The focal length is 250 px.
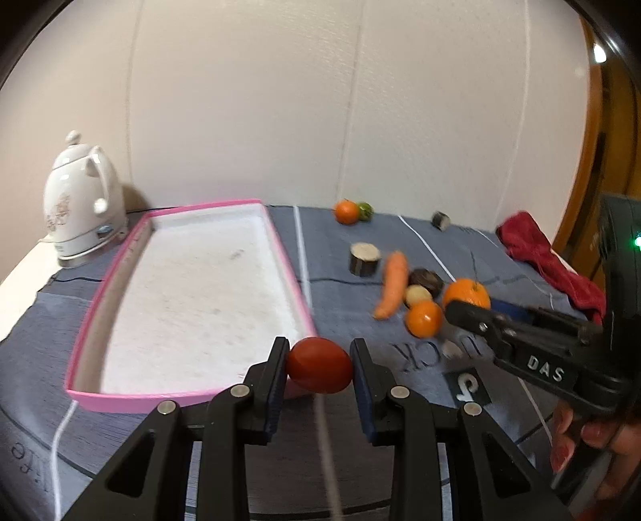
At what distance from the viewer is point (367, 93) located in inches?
11.94

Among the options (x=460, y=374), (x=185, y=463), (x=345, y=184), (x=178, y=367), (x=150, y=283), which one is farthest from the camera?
(x=345, y=184)

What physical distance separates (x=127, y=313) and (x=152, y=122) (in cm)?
32.6

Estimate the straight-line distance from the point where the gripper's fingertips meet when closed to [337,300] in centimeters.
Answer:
10.8

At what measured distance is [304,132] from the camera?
1.114 ft

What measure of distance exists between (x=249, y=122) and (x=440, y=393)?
0.422 m

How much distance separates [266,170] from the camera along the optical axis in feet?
1.220

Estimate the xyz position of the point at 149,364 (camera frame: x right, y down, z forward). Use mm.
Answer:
(-131, 65, 150)

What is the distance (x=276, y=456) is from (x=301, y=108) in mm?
420

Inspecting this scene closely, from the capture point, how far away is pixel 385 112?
325mm

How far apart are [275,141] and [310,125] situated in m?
0.062

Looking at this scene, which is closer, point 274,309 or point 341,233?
point 274,309

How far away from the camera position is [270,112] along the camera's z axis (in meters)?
0.312

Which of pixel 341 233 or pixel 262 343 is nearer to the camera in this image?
pixel 262 343

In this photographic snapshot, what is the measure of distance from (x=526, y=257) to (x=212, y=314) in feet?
1.811

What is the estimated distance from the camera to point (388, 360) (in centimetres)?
18.5

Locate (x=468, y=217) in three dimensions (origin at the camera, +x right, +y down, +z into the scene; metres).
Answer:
(0.331, -0.139, 0.460)

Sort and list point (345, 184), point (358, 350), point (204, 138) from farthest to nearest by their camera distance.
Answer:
point (345, 184) > point (204, 138) > point (358, 350)

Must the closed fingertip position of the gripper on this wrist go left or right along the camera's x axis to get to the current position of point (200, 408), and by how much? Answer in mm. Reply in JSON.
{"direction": "left", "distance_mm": 41}

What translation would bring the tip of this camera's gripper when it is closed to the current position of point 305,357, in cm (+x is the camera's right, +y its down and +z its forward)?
(-0.5, -0.3, -3.1)

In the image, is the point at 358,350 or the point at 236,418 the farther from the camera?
the point at 358,350

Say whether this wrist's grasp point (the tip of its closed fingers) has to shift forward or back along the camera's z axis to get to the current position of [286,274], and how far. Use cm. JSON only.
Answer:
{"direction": "forward", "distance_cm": 8.8}

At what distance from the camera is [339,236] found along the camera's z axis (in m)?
0.345

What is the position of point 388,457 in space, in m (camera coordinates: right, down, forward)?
(0.044, 0.111, 0.121)

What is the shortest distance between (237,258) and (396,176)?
309 mm

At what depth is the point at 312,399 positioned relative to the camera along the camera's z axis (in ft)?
0.500

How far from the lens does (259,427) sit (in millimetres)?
63
